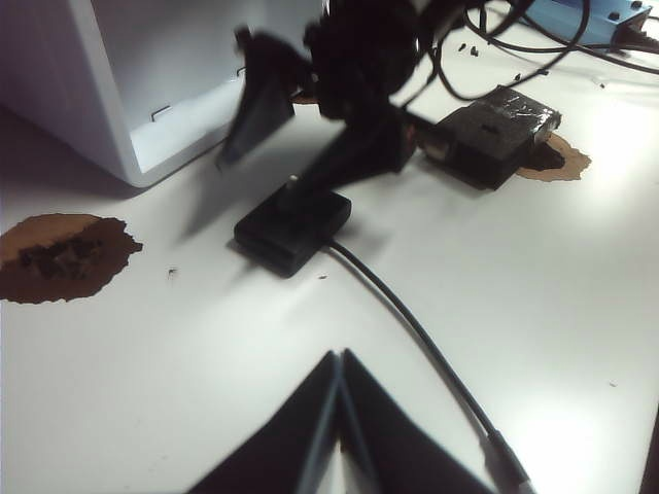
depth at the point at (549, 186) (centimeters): 37.2
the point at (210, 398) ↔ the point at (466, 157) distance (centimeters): 25.5
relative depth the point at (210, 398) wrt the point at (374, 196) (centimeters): -11.5
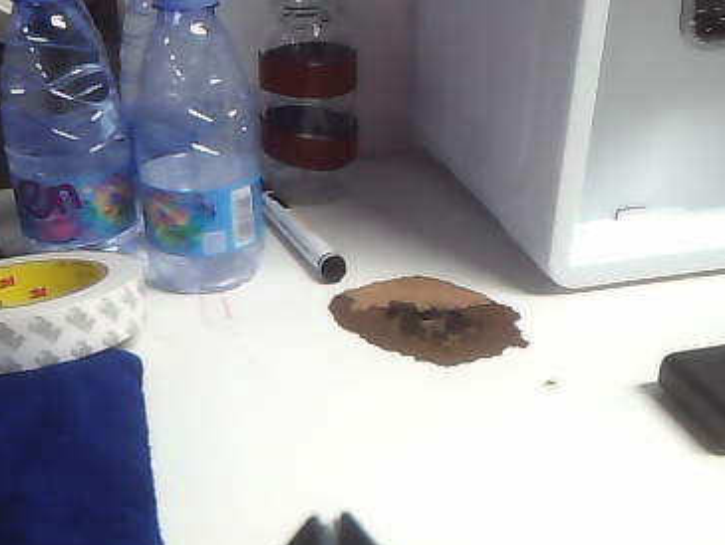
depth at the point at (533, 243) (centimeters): 47.4
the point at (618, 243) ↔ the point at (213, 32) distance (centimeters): 24.1
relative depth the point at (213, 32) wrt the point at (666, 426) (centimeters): 9.5
